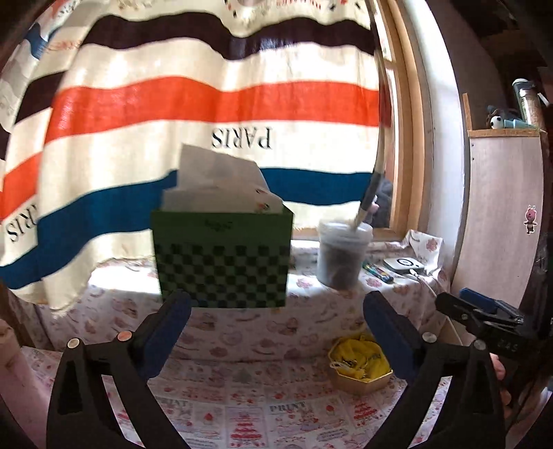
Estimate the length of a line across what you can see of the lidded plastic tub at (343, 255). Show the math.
Real size ≈ 8.2 cm
Edges: (317, 254), (365, 256)
Apparent size = sqrt((365 - 317)^2 + (256 - 254)^2) = 48 px
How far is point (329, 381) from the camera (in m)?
0.282
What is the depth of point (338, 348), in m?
0.330
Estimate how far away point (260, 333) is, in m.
0.313
